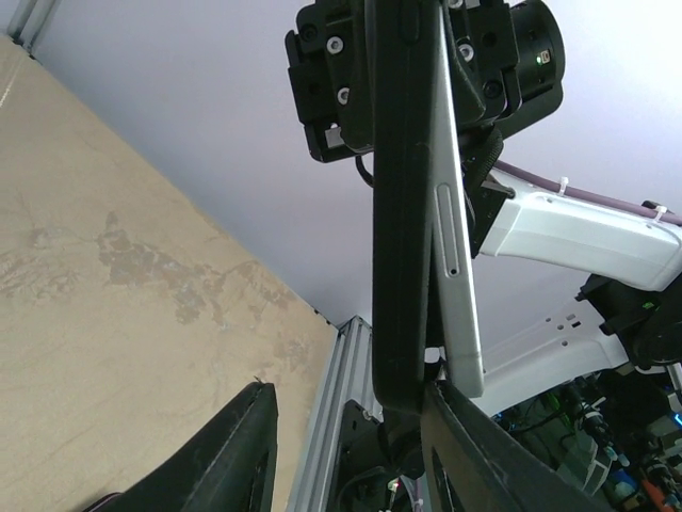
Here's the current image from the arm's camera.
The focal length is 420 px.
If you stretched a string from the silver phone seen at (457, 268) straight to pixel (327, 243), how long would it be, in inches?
Approximately 25.7 in.
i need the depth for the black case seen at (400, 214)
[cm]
Maybe 8.2 cm.
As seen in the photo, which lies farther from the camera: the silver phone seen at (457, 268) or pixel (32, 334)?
It's pixel (32, 334).
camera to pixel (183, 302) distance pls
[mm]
That's 506 mm.
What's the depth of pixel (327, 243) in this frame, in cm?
Somewhere near 74.5 cm.
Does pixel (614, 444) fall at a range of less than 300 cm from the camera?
Yes
